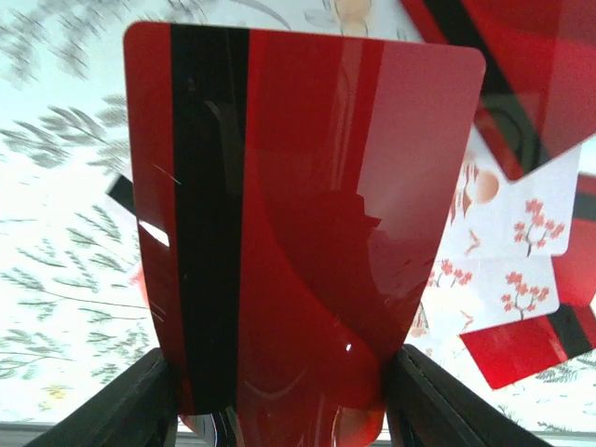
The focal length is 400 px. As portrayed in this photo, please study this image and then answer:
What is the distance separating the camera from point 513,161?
6.21 inches

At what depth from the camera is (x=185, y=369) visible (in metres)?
0.08

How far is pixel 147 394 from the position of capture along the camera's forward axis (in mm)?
74

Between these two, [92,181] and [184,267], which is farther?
[92,181]

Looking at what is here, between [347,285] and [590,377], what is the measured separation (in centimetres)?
18.1

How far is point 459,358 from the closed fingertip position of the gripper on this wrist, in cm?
12.6

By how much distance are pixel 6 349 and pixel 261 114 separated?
234mm

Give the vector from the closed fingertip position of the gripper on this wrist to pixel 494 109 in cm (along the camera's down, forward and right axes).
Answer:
(-7.7, 5.7, 7.6)

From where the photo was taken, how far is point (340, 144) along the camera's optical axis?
64 millimetres

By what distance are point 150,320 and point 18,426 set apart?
0.12 metres

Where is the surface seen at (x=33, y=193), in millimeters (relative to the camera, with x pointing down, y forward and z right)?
(-14, 179, -123)

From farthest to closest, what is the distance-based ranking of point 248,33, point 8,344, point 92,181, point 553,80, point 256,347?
point 8,344 → point 92,181 → point 553,80 → point 256,347 → point 248,33

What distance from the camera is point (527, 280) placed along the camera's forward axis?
6.80 inches

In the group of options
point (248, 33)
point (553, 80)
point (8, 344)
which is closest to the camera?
point (248, 33)

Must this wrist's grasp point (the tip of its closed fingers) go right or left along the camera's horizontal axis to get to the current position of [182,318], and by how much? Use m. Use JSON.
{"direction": "left", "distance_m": 0.020}

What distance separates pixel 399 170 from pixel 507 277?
0.13 meters

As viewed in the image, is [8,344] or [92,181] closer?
[92,181]

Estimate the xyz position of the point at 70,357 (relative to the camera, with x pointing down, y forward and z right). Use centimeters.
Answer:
(7.3, 21.0, -12.4)

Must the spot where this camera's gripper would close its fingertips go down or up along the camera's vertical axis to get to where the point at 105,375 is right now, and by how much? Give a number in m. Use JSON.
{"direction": "down", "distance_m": 0.049}

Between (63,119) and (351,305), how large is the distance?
15.4 cm

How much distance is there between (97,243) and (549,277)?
202 mm

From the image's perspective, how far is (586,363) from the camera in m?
0.19

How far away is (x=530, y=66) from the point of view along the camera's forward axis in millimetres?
147

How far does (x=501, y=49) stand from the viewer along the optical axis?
5.75 inches

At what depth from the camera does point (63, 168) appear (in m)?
0.17

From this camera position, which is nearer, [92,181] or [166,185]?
[166,185]

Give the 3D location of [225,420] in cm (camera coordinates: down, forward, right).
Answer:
(4.4, 8.8, -1.6)
